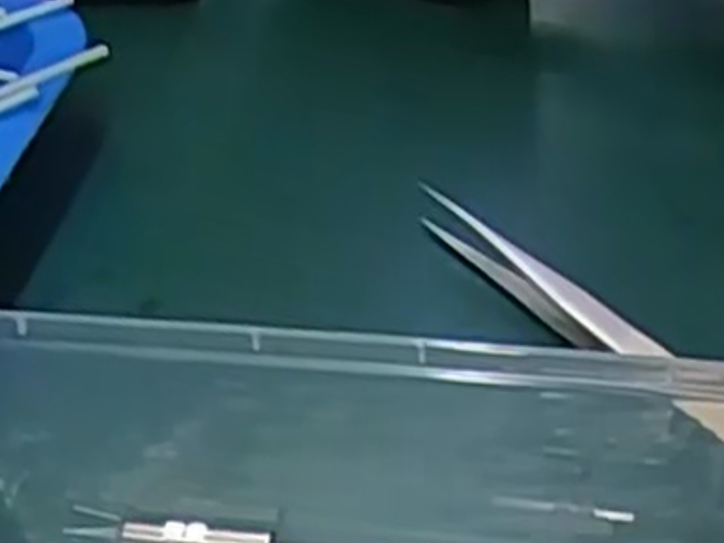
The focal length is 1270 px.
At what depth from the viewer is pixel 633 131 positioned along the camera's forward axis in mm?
382

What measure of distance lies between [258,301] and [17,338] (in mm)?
118

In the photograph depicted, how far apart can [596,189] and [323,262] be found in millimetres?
80

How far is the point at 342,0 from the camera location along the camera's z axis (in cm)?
45.3

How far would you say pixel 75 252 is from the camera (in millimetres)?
337

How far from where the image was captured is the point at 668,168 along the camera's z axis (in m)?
0.366

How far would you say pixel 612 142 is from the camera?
37.7 cm

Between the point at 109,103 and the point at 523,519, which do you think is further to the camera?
the point at 109,103

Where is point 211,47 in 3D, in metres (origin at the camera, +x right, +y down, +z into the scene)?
(-0.050, -0.075, 0.434)

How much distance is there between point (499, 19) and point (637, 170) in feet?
0.298

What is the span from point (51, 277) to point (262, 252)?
0.056 m

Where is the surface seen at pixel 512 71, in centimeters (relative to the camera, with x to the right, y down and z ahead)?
(4.9, -6.5, 41.1)

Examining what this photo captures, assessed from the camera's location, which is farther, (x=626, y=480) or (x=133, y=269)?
(x=133, y=269)

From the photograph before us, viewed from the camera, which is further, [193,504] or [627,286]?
[627,286]

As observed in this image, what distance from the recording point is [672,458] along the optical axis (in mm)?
246

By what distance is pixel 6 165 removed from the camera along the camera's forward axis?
331 mm

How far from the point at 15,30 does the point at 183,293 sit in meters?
0.097

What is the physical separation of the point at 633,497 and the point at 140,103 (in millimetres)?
221

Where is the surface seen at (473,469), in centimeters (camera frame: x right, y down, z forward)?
(2.3, 4.0, 25.5)

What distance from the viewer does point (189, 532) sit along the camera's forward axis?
24.1 centimetres

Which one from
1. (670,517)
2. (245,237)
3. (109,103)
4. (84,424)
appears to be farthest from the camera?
(109,103)

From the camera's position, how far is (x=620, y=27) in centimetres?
41.6

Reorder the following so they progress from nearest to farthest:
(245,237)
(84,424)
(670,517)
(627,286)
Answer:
(670,517)
(84,424)
(627,286)
(245,237)
